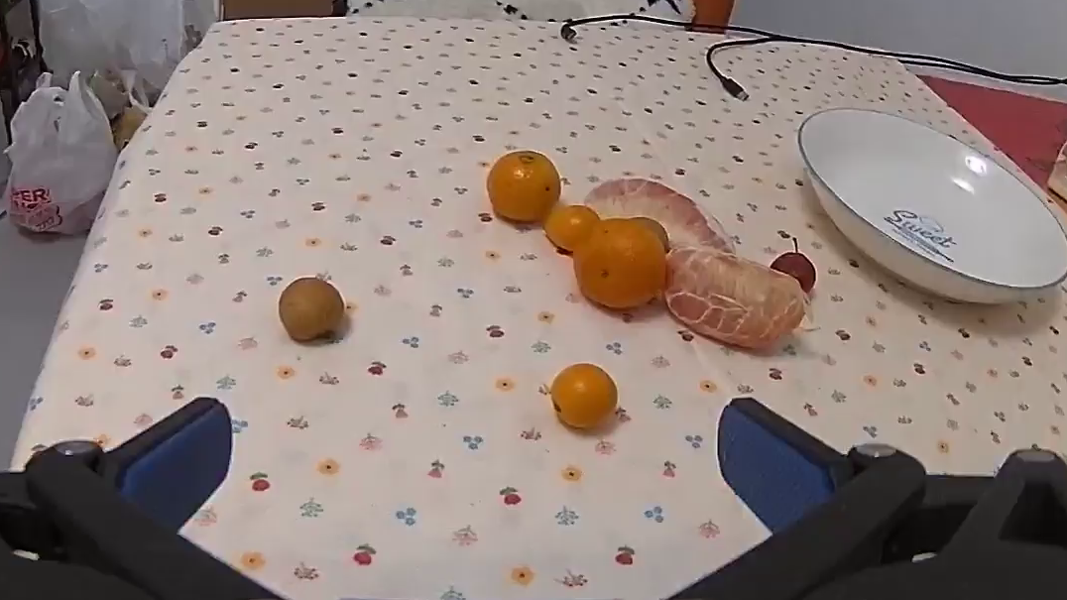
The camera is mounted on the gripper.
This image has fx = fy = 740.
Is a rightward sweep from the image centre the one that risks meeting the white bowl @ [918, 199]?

yes

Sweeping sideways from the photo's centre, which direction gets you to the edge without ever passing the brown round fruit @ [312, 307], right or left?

right

